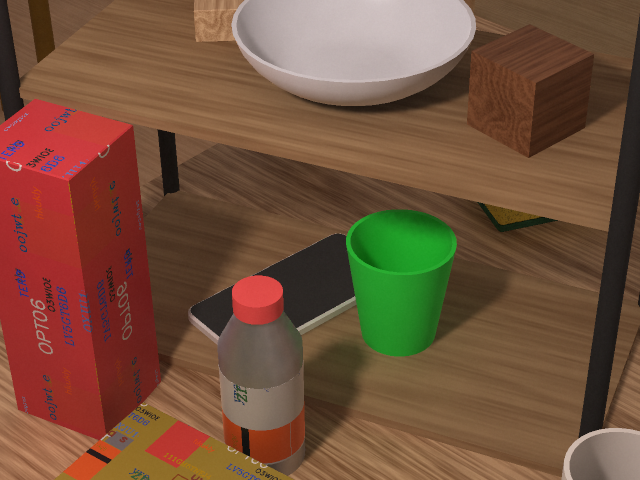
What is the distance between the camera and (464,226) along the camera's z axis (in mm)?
1063

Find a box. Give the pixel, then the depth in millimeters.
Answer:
(74, 269), 792 millimeters

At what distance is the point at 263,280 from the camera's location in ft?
2.61

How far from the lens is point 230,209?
1.07 meters

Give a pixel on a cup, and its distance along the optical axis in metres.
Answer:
(400, 297), 0.888 metres

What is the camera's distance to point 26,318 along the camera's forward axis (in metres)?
0.84

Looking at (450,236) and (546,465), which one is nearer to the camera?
(546,465)

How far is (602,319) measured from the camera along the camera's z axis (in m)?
0.76

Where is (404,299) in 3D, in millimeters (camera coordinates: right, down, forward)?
(56, 39, 889)

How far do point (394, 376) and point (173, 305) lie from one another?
17.6 centimetres

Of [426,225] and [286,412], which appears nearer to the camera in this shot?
[286,412]

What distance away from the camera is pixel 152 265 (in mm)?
1016

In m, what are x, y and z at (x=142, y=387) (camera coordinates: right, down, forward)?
(-0.119, 0.099, 0.897)

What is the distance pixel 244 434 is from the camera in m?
0.82

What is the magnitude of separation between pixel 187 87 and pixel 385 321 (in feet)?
0.68

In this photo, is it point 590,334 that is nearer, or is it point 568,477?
point 568,477

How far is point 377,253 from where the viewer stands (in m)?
0.94

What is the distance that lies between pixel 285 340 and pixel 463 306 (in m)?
0.22

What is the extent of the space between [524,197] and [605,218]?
4.6cm
